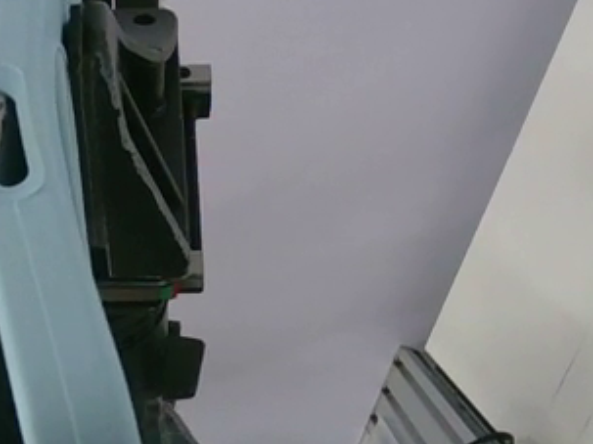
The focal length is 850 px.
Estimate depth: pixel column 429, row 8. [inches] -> 29.0 inches
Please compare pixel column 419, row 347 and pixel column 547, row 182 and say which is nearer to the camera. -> Pixel column 547, row 182
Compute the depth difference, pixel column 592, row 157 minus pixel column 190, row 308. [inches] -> -5.8 inches
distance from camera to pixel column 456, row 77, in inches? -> 29.6 inches
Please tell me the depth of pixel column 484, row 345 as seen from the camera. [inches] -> 26.0 inches
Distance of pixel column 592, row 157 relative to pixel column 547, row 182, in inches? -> 1.9 inches
